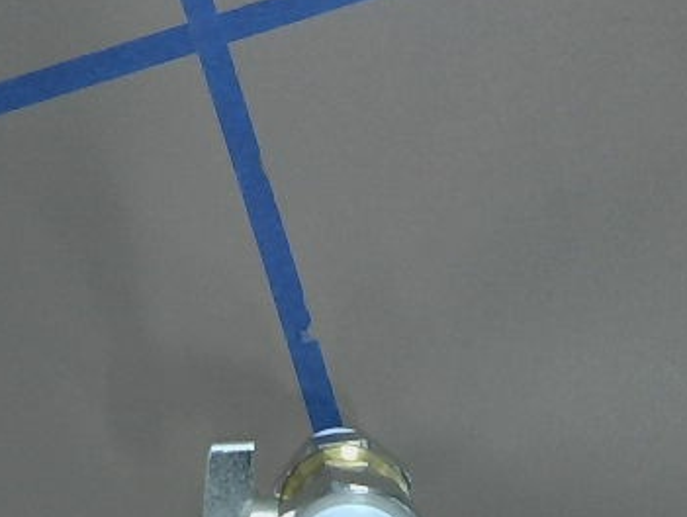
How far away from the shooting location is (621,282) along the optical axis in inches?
11.78

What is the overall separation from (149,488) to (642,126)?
198mm

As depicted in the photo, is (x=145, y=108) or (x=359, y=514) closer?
(x=359, y=514)

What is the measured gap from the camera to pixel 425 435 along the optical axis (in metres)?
0.30

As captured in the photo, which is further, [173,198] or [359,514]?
[173,198]

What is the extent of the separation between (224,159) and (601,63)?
0.412 feet

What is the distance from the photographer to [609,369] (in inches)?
11.82

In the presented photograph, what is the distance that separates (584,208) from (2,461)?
0.674 ft

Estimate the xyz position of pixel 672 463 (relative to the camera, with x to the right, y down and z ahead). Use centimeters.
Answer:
(10.7, 6.7, 30.3)

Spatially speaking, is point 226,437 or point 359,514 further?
point 226,437

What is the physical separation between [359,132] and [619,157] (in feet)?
0.28

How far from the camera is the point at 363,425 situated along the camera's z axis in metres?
0.30

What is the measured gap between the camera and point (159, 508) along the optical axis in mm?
293

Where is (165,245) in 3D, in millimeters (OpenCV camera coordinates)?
(-58, -4, 289)

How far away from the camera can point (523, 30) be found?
293 mm

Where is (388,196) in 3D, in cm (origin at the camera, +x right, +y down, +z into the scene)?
(1.4, -2.0, 29.3)

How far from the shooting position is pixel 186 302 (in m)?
0.29

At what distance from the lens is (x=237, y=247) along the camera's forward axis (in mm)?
290

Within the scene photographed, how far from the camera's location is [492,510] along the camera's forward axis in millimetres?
300

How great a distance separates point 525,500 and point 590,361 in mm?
50

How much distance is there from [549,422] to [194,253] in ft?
0.42
